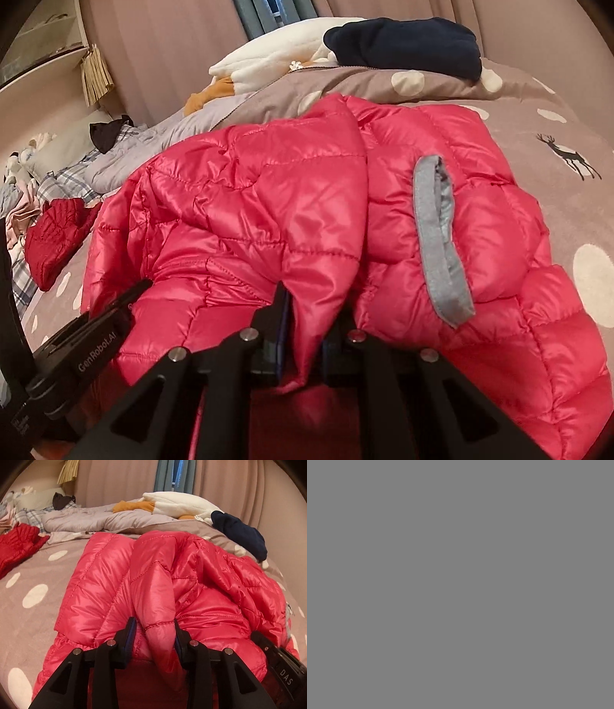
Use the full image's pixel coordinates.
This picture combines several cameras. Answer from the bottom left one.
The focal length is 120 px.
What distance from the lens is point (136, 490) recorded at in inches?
34.39

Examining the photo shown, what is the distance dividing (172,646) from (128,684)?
47mm

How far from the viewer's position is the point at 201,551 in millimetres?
114

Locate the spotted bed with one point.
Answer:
[34, 594]

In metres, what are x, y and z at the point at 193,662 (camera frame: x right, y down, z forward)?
(0.024, 0.043, 0.061)

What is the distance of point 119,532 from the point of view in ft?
1.238

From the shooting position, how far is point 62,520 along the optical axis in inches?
17.92

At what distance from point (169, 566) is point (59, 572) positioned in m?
0.244

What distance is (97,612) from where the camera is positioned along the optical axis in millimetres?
99

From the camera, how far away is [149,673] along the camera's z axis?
77 millimetres

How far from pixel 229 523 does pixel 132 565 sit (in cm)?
50.8

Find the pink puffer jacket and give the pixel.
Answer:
(173, 579)

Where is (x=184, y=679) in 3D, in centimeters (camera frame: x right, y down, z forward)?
(2.3, 6.5, 6.7)

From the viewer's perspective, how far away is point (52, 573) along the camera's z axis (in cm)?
19.4

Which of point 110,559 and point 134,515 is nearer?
point 110,559

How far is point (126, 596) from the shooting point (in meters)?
0.110

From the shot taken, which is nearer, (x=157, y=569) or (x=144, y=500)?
(x=157, y=569)

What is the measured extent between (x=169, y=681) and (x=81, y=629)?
0.281 ft

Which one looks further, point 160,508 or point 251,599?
point 160,508
